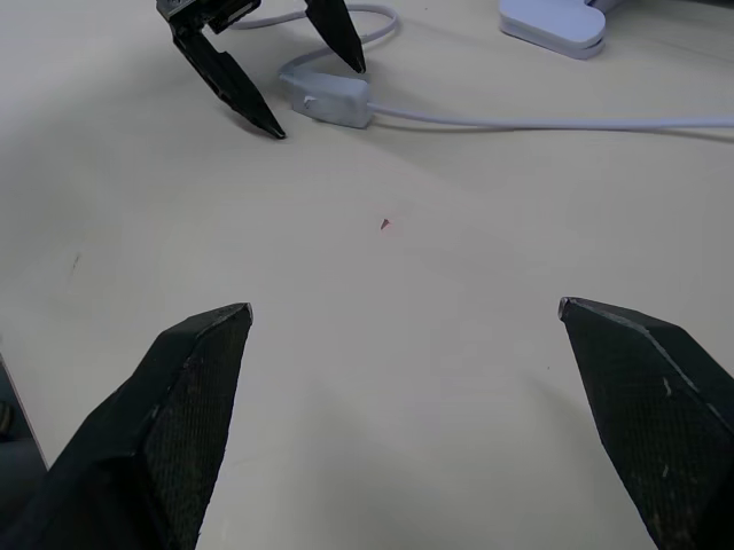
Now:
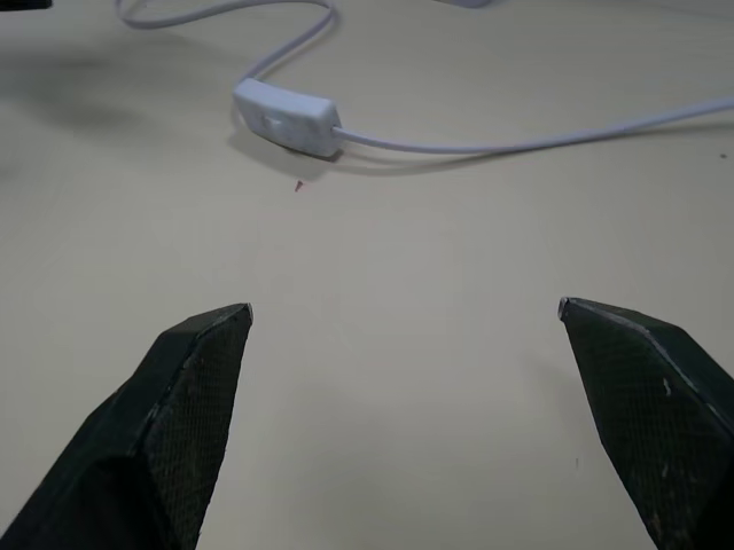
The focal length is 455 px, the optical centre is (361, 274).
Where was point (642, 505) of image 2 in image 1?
on the gripper
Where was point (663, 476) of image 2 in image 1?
on the gripper
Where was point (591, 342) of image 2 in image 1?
on the gripper
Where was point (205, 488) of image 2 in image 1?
on the gripper
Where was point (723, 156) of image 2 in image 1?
out of view
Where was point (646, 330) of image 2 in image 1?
on the gripper
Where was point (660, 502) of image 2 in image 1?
on the gripper
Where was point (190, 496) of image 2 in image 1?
on the gripper
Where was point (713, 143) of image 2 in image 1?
out of view
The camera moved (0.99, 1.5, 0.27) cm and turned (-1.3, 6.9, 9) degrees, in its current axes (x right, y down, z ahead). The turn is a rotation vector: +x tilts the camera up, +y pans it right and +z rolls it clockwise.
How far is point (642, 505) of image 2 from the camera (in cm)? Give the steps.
Same point in image 1: it moves with the camera, so can't triangulate
Depth ≈ 7.2 cm
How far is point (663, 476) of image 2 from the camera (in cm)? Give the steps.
Same point in image 1: it moves with the camera, so can't triangulate
Depth ≈ 6.7 cm
